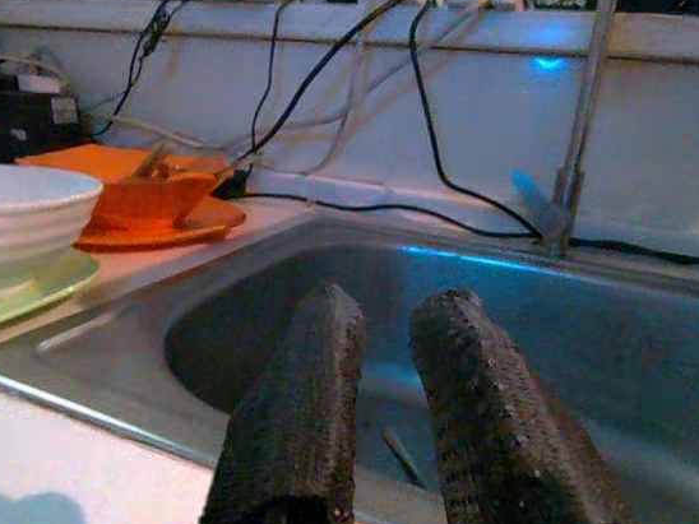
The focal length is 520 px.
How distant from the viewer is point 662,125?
0.518 m

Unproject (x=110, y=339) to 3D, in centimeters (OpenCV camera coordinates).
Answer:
(-13.7, 4.5, 29.1)

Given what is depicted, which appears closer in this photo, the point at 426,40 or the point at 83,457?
the point at 83,457

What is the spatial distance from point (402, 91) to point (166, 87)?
350 millimetres

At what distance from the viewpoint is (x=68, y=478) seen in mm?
191

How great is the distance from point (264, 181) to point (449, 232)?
10.46 inches

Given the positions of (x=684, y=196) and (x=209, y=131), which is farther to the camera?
(x=209, y=131)

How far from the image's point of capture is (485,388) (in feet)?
0.229

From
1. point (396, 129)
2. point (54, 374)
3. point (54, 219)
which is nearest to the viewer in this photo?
point (54, 374)

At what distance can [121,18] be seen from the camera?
0.715 metres

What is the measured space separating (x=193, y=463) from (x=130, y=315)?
0.500 feet

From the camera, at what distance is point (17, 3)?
78.9 cm

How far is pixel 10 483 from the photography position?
187 millimetres

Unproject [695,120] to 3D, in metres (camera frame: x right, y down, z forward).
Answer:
(0.350, -0.143, 0.506)

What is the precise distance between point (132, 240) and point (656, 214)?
53.8 centimetres

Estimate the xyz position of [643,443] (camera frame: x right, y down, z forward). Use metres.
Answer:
(0.293, 0.180, 0.494)

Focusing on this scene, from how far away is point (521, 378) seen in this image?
0.071 m

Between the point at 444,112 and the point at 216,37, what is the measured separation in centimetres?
32.1

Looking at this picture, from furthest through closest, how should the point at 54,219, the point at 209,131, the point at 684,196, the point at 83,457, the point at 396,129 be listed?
1. the point at 209,131
2. the point at 396,129
3. the point at 684,196
4. the point at 54,219
5. the point at 83,457

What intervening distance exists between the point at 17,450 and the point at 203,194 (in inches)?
13.13

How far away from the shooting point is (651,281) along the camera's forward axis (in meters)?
0.487

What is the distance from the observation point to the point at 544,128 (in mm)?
553

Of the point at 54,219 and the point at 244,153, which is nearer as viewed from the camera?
the point at 54,219
